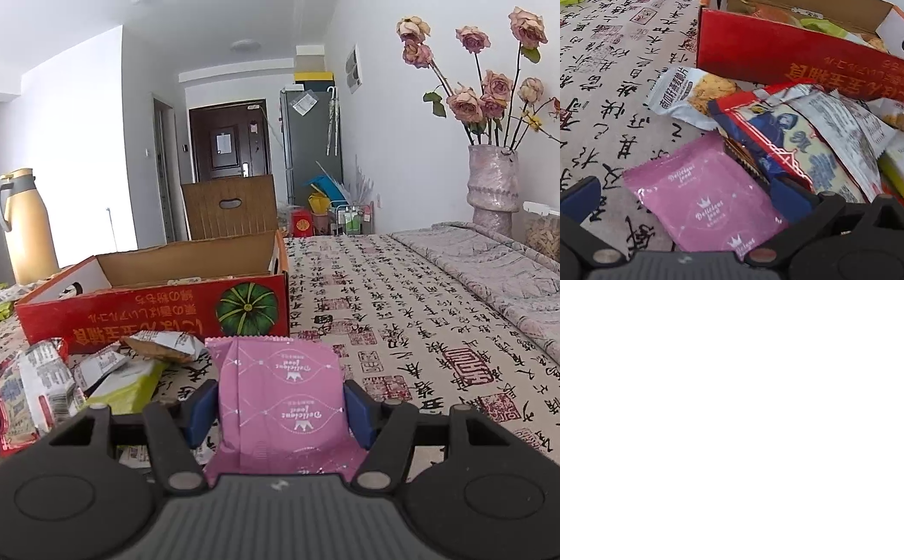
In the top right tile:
Query: Find the distance between the red cardboard box seen at (816, 52) and the camera.
A: 22.1 centimetres
B: 13.2 centimetres
C: 4.7 centimetres
D: 7.9 centimetres
Result: A
Query: I'd like the distance from the camera to pixel (699, 85).
A: 21.6 centimetres
B: 38.5 centimetres
Result: A
Query: Is it the case that pixel (788, 3) is closer to the camera than pixel (695, 184)?
A: Yes
B: No
Result: B
Query: Pixel (810, 15) — depth?
A: 40.2 centimetres
B: 87.6 centimetres
Result: A
Query: If I'm looking through this camera, how far away is pixel (765, 0)?
A: 39.4 centimetres
B: 78.7 centimetres
Result: A
Query: Pixel (698, 192) — depth?
A: 31.0 centimetres
B: 15.1 centimetres
Result: B
